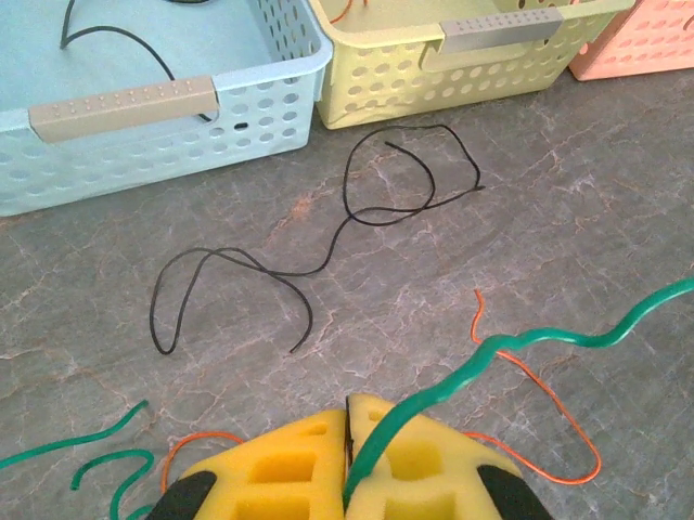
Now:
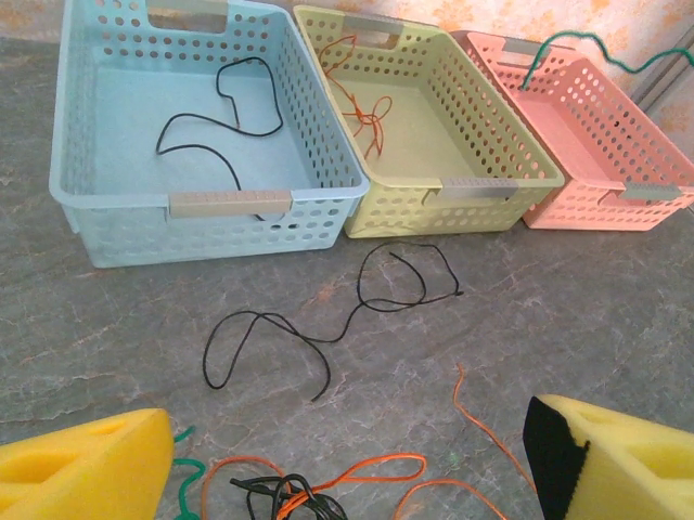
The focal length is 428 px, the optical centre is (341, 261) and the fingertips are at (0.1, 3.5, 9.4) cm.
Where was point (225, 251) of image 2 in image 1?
[161, 173]
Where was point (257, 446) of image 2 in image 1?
[225, 416]
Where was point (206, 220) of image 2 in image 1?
[108, 137]
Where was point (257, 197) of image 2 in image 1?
[162, 94]
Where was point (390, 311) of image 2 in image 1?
[388, 223]
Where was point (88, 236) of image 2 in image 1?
out of view
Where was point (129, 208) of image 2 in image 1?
out of view
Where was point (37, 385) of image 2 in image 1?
out of view
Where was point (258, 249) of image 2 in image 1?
[206, 163]
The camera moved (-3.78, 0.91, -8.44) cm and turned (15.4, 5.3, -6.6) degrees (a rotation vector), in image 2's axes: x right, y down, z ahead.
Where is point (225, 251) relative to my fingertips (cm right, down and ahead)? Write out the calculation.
Same point in image 1: (161, 173)
Lens distortion: small
Corrected for the turn = (161, 173) rotated by (-15.4, -5.3, 6.6) degrees = (123, 265)
Parallax in x = 123 - 225 = -102 px
Pixels from centre = 123 - 341 = -218 px
Depth = (focal length * move right - pixels from centre * move ahead) / parallax = (428 * (-3.78) - (-218) * (-8.44)) / (-102) = (-1617.84 - 1839.92) / (-102) = -3457.76 / (-102) = 33.9 cm
Right of the camera = (x - centre x) * depth / focal length = (225 - 341) * 33.9 / 428 = -9.2 cm
Down from the camera = (y - centre y) * depth / focal length = (251 - 261) * 33.9 / 428 = -0.8 cm
Offset = (right, down, depth) - fingertips = (-9.2, -0.8, 33.9) - (0.1, 3.5, 9.4) = (-9.3, -4.3, 24.5) cm
Would the fingertips close on that exact spot? no
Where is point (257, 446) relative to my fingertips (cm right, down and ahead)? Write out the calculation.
Same point in image 1: (225, 416)
Lens distortion: small
Corrected for the turn = (225, 416) rotated by (-15.4, -5.3, 6.6) degrees = (132, 552)
Parallax in x = 132 - 257 = -125 px
Pixels from centre = 132 - 341 = -209 px
Depth = (focal length * move right - pixels from centre * move ahead) / parallax = (428 * (-3.78) - (-209) * (-8.44)) / (-125) = (-1617.84 - 1763.96) / (-125) = -3381.8 / (-125) = 27.1 cm
Right of the camera ~ -5.4 cm
Down from the camera ~ 11.8 cm
Offset = (right, down, depth) - fingertips = (-5.4, 11.8, 27.1) - (0.1, 3.5, 9.4) = (-5.5, 8.3, 17.7) cm
Would the fingertips close on that exact spot? no
